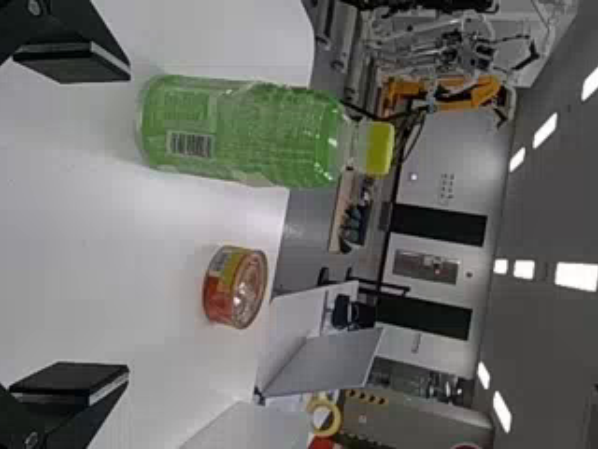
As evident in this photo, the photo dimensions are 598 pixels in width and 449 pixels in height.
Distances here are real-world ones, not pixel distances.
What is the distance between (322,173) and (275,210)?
283 millimetres

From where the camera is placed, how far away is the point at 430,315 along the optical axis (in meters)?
10.02

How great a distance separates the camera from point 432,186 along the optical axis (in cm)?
1007.6

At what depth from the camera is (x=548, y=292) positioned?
529.2 centimetres

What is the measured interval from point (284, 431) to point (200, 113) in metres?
0.36

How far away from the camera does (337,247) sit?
4.90 m

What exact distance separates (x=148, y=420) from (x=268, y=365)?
24.92 inches

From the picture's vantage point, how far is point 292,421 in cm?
46.8

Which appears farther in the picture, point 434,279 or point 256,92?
point 434,279

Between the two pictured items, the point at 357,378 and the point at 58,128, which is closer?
the point at 58,128

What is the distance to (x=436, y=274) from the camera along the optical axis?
32.908 ft

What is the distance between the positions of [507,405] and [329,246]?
4.32 metres

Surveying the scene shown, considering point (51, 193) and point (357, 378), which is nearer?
point (51, 193)

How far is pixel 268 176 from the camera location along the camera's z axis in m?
0.24

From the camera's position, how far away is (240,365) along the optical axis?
1.599ft

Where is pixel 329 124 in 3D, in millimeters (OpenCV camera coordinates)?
(17, -55, 220)

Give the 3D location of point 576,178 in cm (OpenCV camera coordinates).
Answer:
(358.6, -59.3, 498.7)

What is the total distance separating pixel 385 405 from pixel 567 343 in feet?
12.84

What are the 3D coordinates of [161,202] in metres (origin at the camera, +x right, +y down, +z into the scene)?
(-0.097, -0.015, 0.292)

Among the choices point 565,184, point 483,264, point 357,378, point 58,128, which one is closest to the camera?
point 58,128

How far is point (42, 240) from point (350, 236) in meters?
4.91

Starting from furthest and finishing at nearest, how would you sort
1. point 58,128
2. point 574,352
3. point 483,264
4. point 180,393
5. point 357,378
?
1. point 483,264
2. point 574,352
3. point 357,378
4. point 180,393
5. point 58,128

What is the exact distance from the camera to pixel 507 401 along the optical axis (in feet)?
20.66
